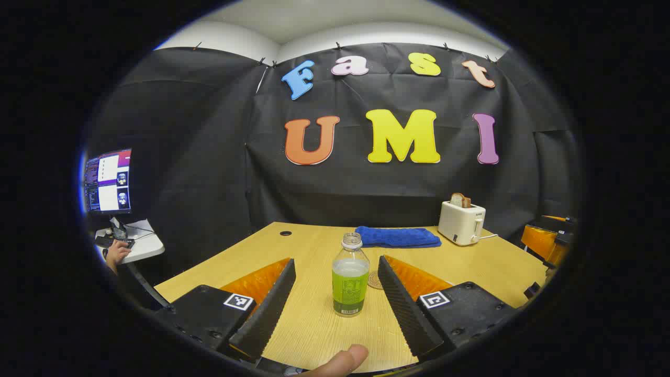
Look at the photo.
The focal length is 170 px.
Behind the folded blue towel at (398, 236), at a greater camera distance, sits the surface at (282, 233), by 98 mm.
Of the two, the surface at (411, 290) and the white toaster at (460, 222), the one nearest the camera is the surface at (411, 290).
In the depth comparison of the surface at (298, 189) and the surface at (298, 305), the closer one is the surface at (298, 305).
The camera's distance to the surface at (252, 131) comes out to 808 mm.
